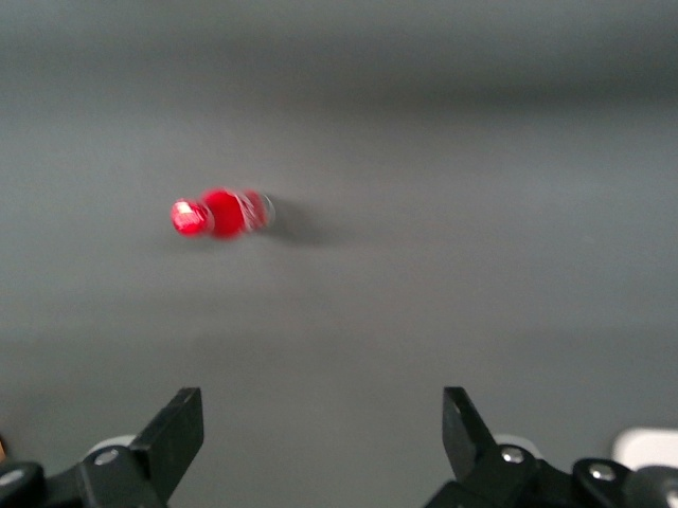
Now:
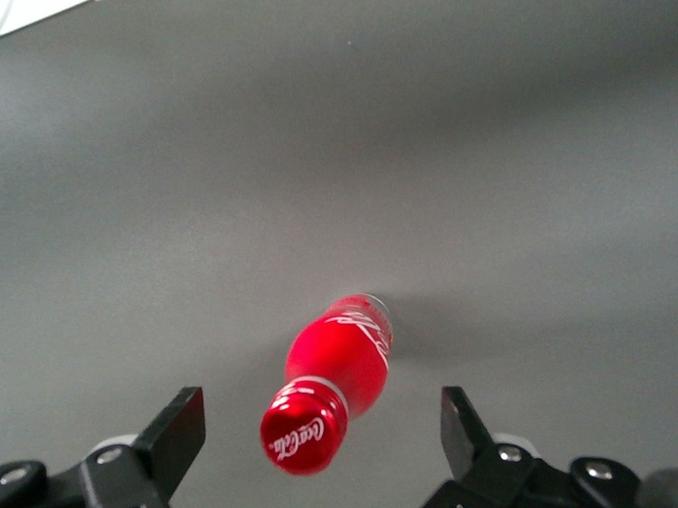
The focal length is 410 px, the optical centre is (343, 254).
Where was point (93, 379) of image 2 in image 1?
[72, 198]
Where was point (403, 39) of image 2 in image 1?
[314, 36]
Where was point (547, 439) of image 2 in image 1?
[332, 297]
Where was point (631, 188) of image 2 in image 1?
[418, 168]
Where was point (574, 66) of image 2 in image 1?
[408, 85]
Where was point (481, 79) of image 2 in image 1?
[353, 77]
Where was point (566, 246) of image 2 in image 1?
[372, 191]
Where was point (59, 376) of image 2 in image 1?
[50, 190]
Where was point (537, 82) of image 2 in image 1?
[385, 88]
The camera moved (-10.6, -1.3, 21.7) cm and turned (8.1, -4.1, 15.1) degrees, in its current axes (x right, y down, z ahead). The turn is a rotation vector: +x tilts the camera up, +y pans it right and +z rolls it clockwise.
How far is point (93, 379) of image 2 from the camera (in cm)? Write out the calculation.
Match in image 1: (72, 198)
Lens distortion: small
Corrected for the turn = (72, 198) rotated by (-8.1, 4.1, -15.1) degrees = (114, 322)
Disparity in y = 322 - 379 = -57 px
Pixels from centre = 322 - 254 = 68 px
Depth = (focal length × move down - pixels from centre × move ahead) / disparity = (410 × (-1.3) - 68 × 21.7) / (-57) = (-533 - 1475.6) / (-57) = -2008.6 / (-57) = 35.2 cm
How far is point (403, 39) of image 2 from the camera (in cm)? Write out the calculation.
Match in image 1: (314, 36)
Lens distortion: small
Corrected for the turn = (314, 36) rotated by (-8.1, 4.1, -15.1) degrees = (299, 116)
Disparity in x = 299 - 403 = -104 px
Pixels from centre = 299 - 343 = -44 px
Depth = (focal length × move right - pixels from centre × move ahead) / disparity = (410 × (-10.6) - (-44) × 21.7) / (-104) = (-4346 - (-954.8)) / (-104) = -3391.2 / (-104) = 32.6 cm
